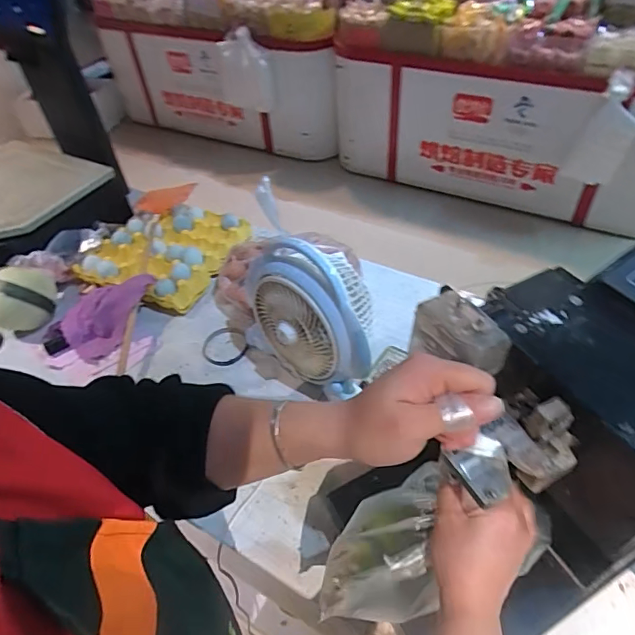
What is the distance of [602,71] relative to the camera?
166.1cm

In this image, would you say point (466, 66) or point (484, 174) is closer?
point (466, 66)

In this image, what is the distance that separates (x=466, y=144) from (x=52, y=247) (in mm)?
1819

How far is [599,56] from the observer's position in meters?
1.65

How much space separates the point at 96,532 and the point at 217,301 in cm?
71.5

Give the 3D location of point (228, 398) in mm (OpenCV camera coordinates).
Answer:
(-76, 68, 404)

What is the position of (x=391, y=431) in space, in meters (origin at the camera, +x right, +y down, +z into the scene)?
(0.046, 0.071, 0.295)

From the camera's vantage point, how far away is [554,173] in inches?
79.82

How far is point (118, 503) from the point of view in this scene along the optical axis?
288 millimetres

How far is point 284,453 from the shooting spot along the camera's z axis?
357 millimetres

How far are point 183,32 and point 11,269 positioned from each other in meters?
2.00

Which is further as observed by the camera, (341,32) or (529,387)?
(341,32)

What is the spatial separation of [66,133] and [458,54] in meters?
1.52

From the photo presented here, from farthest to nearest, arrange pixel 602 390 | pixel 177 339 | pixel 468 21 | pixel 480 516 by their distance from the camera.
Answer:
pixel 468 21, pixel 177 339, pixel 480 516, pixel 602 390

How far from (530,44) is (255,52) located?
1343mm

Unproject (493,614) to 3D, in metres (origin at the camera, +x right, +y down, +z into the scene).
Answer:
(0.125, 0.211, 0.340)

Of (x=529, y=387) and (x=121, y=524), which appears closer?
(x=121, y=524)

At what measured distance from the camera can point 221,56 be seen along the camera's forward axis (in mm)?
2510

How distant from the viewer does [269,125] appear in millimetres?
2720

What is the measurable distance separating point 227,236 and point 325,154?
1.83m

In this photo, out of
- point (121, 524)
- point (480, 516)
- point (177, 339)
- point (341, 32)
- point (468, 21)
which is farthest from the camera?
point (341, 32)

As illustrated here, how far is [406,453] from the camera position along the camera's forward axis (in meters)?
0.30

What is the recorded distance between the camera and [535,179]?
2.10 m
